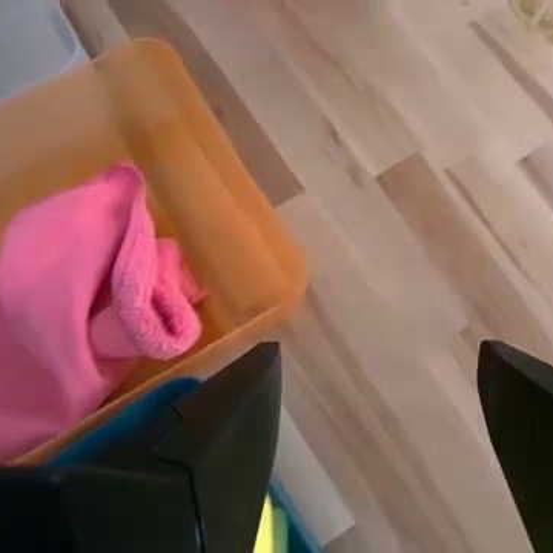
> The gripper must shift which way to line up with the pink towel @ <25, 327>, left or right?
Left
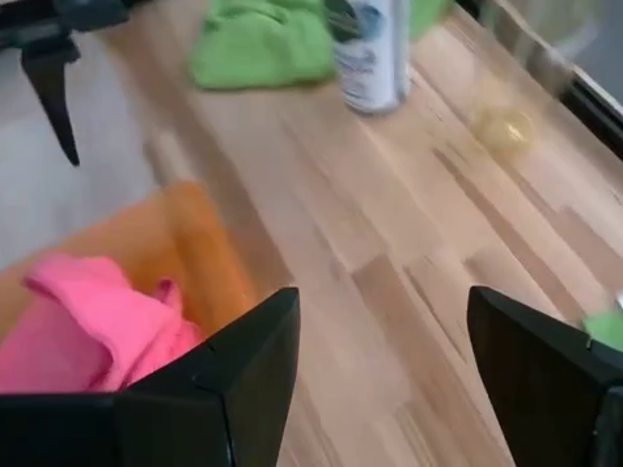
> The gripper must shift which way to line up with the green towel @ <261, 49>, left or right?
Left
